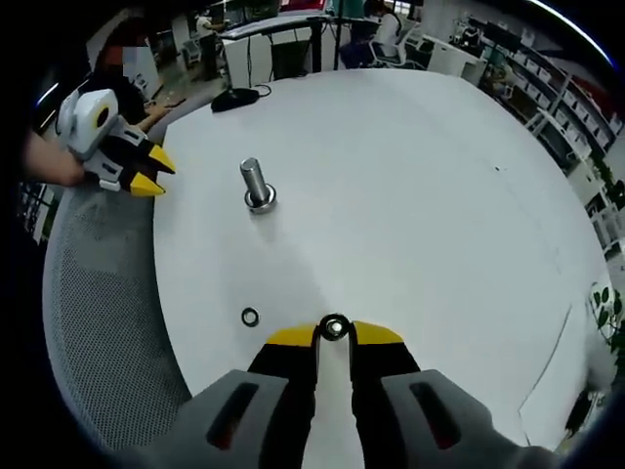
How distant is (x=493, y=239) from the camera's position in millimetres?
227

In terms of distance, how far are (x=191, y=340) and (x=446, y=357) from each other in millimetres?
273

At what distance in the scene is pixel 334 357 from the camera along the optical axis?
0.552ft

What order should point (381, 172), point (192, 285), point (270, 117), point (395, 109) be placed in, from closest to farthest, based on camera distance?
1. point (192, 285)
2. point (381, 172)
3. point (270, 117)
4. point (395, 109)

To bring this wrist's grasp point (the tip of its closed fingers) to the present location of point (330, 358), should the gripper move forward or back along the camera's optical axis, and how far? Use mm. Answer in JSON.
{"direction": "forward", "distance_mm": 40}

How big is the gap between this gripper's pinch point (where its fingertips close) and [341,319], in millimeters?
2

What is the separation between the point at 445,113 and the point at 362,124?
25.5 cm

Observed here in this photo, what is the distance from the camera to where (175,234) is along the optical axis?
0.221 m

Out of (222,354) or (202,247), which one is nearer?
(222,354)

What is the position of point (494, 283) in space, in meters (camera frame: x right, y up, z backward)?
(0.220, -0.066, -0.198)

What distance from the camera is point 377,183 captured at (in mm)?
261

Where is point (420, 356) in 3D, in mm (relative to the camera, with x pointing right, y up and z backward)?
(95, -124, -166)

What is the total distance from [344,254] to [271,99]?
382mm

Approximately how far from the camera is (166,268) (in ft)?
0.655

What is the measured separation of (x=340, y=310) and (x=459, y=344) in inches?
5.63

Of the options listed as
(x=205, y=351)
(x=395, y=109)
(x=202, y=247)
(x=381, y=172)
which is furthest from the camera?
(x=395, y=109)

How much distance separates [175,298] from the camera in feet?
0.603

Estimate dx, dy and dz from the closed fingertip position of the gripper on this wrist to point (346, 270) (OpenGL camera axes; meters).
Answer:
(0.009, 0.018, -0.080)

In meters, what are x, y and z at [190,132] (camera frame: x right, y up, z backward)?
(-0.288, 0.216, -0.330)

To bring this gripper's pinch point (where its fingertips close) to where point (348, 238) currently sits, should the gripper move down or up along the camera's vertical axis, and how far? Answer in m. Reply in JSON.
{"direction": "up", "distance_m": 0.050}

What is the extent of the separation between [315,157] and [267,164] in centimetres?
7.1

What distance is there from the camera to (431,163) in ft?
0.939

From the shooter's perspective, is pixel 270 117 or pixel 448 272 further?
pixel 270 117

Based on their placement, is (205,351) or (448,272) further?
(448,272)

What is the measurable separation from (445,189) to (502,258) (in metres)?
0.136

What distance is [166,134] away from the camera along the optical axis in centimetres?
34.1

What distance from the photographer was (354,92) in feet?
1.288
